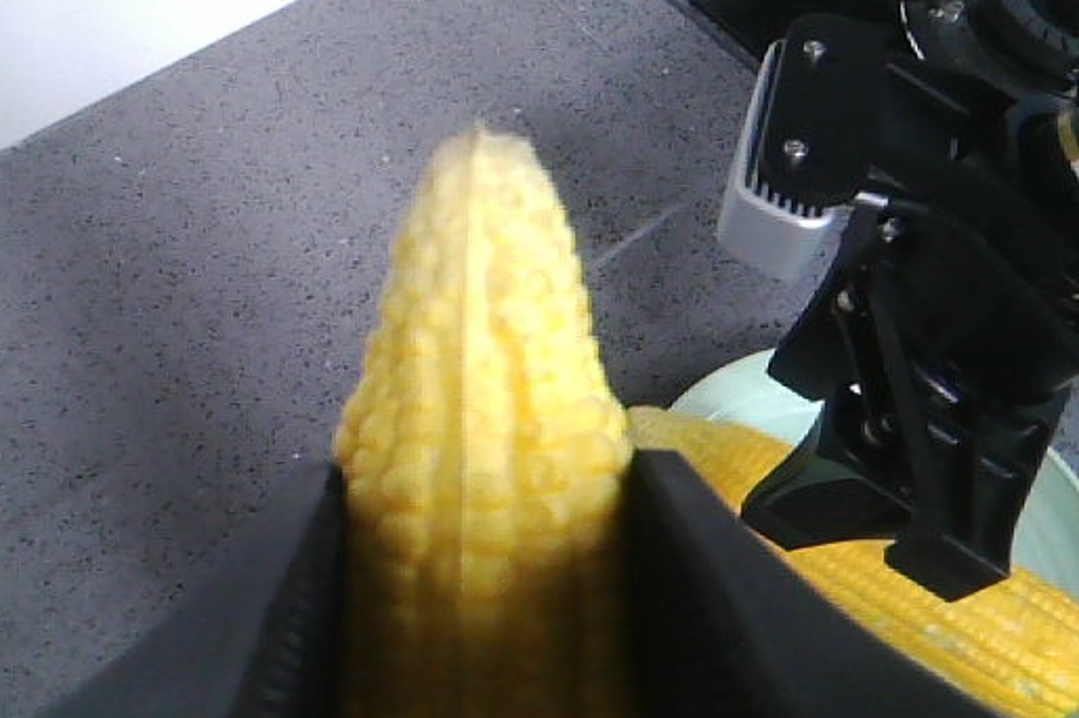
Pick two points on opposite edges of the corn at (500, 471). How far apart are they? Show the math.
Physical span ≈ 3.0 cm
Edges: (343, 471), (622, 471)
Apparent span = 622 - 343 = 279 px
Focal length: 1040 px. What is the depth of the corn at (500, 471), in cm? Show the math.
Distance = focal length × physical span / apparent span = 1040 × 3.0 / 279 = 11.2 cm
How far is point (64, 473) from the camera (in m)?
0.426
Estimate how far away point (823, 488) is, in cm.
28.7
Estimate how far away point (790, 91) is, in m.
0.259
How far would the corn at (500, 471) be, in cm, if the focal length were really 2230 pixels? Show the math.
Distance = focal length × physical span / apparent span = 2230 × 3.0 / 279 = 24.0 cm
